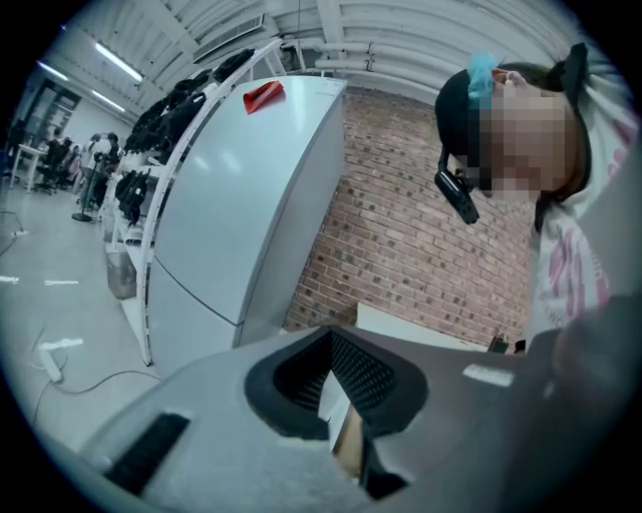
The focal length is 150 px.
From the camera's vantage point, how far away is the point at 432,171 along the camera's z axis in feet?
2.786

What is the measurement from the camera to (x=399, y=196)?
884 millimetres

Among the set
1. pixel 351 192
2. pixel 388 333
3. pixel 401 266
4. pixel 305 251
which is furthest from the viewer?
pixel 351 192

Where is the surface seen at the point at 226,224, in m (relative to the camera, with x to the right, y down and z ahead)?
(-0.270, -0.080, 0.366)

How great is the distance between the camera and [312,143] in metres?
0.371

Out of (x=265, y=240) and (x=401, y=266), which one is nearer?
(x=265, y=240)

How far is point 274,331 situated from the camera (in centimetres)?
76.6

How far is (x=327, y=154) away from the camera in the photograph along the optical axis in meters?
0.527

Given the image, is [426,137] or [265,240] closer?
[265,240]

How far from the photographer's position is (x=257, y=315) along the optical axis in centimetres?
47.5

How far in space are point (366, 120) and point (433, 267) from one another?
119.9 cm

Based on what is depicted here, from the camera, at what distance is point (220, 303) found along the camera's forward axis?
1.180ft

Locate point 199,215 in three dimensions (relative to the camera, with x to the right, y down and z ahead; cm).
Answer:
(-39.1, -11.9, 38.3)

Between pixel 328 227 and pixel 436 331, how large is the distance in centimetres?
97.5

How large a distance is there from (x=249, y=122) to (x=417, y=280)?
43.43 inches

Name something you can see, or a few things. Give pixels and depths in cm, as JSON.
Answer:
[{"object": "brick wall", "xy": [421, 231], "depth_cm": 84.8}, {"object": "tall white cabinet", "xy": [237, 200], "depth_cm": 36.4}]

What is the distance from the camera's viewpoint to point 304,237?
67.4cm

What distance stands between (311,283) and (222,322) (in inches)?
24.55
